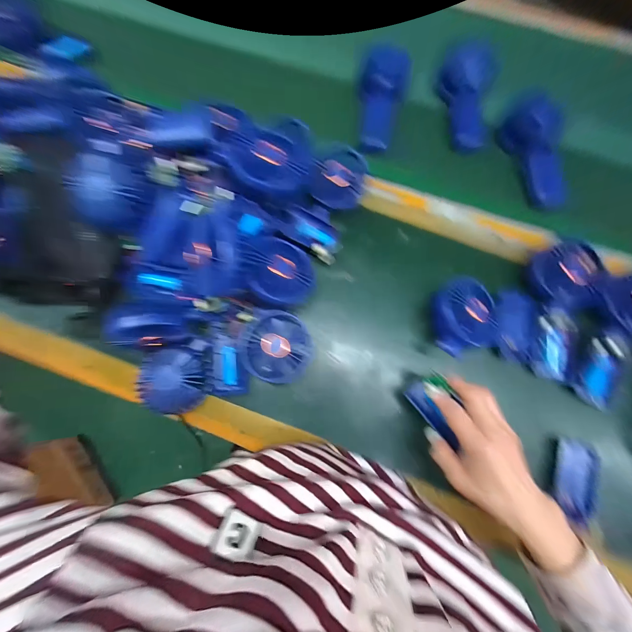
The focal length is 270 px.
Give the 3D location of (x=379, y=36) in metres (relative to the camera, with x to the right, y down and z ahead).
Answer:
(0.123, -0.537, 0.527)

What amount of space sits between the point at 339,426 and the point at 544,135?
0.54 metres

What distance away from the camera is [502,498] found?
248 millimetres

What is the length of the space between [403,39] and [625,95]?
66.2 cm

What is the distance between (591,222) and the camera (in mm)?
1074

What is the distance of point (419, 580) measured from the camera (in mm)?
184

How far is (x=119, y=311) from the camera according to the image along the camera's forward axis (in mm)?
314

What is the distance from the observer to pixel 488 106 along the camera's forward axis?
0.45 meters

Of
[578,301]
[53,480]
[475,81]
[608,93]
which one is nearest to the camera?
[53,480]

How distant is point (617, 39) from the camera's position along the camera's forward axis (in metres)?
0.70

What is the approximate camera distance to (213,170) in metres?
0.33

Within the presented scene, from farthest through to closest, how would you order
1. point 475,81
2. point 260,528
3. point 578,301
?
1. point 475,81
2. point 578,301
3. point 260,528

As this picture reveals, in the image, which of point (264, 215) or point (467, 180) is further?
point (467, 180)

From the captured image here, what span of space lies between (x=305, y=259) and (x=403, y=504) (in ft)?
0.92

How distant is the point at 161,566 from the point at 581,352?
0.49 meters

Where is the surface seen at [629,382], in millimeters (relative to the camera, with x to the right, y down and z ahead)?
(410, 87, 358)

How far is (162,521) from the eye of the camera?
0.517 feet

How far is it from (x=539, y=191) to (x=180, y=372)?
1.951 feet

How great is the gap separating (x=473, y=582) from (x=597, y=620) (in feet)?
0.39

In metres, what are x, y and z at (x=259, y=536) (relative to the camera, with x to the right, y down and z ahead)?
(-0.036, 0.139, 0.174)

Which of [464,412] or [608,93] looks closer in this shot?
[464,412]

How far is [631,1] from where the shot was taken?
0.65m

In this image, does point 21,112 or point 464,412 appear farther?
point 21,112
